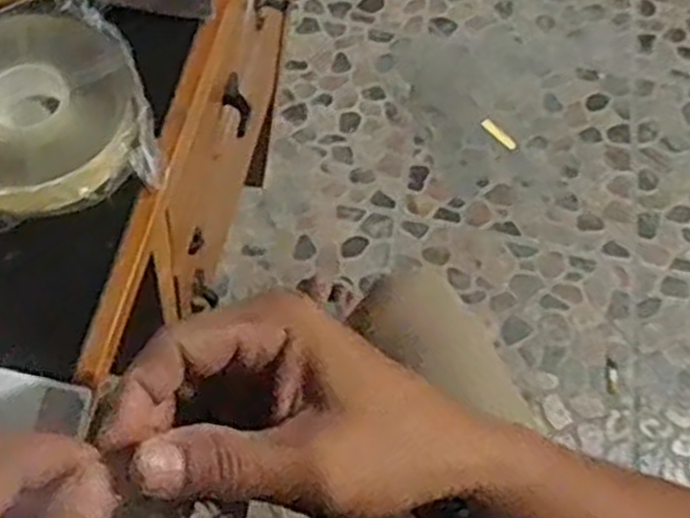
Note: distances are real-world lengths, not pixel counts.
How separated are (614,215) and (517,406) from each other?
2.378 ft

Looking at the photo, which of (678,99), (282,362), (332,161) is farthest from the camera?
(678,99)

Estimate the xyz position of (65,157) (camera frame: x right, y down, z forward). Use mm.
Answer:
(-146, -52, 424)

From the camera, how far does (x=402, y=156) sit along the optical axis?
1.340 m

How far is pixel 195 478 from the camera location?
0.943 feet

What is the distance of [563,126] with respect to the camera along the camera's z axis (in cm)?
141.6

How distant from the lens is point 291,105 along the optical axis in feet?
4.417

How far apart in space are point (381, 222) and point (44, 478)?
1031 mm

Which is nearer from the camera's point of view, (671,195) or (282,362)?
(282,362)

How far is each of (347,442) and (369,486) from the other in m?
0.016

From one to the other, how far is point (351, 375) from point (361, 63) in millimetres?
1153

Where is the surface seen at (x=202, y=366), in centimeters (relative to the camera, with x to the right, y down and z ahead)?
(-5.3, 3.8, 31.0)

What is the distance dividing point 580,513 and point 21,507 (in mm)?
223

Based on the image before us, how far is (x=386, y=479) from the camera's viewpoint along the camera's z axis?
0.312 m

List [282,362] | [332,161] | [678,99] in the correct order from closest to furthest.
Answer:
[282,362] → [332,161] → [678,99]

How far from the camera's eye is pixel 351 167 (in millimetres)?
1322

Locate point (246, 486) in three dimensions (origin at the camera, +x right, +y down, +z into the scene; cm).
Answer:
(-3.5, 7.4, 29.3)

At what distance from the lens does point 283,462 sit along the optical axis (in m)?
0.298

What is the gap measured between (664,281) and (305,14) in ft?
2.213

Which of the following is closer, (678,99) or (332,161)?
(332,161)

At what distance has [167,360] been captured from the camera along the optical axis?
307mm

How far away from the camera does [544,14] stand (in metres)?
1.503
